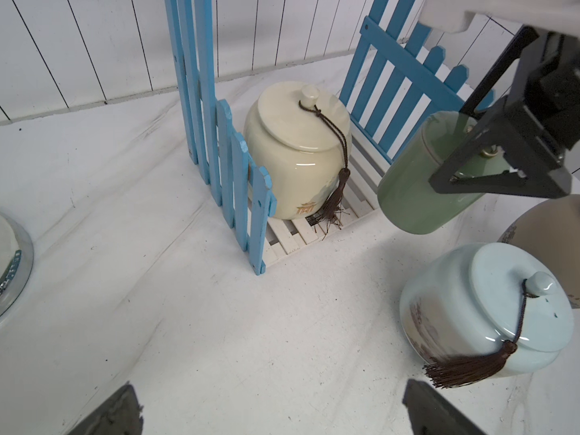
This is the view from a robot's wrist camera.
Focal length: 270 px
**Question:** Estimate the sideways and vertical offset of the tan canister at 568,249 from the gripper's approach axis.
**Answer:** To center the tan canister at 568,249 on the tool axis, the gripper moves 0.319 m right and 0.048 m down.

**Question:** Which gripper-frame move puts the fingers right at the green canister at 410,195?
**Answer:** 0.134 m right, 0.010 m up and 0.179 m forward to reach the green canister at 410,195.

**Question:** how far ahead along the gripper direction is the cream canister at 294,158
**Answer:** 0.208 m ahead.

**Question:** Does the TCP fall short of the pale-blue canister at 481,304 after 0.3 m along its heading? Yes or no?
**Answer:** No

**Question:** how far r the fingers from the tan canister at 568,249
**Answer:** 0.373 m, roughly.

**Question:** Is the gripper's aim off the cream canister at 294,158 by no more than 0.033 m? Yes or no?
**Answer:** No

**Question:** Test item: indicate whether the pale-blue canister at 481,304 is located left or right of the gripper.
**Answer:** Should be right.

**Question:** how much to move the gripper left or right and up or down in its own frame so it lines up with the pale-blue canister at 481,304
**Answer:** The sideways and vertical offset from the gripper's axis to the pale-blue canister at 481,304 is 0.187 m right and 0.064 m down.

